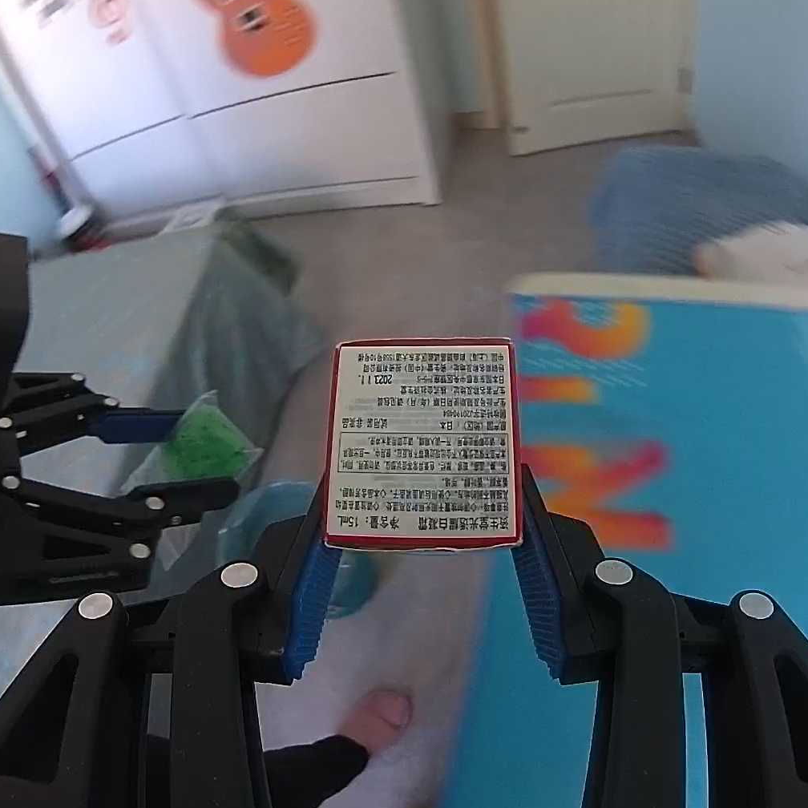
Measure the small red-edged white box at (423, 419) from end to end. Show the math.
Actual size ≈ 4.4 cm
Endpoints: (423, 339), (423, 549)
Size in the image = 549 - 339 = 210 px
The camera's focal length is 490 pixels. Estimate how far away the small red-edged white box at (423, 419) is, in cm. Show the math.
Distance = focal length * actual size / size in the image = 490 * 4.4 / 210 = 10.3 cm
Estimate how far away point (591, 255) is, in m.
1.397
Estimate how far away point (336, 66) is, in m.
1.301
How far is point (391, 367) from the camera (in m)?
0.106
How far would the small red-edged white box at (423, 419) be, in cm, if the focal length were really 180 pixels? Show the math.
Distance = focal length * actual size / size in the image = 180 * 4.4 / 210 = 3.8 cm
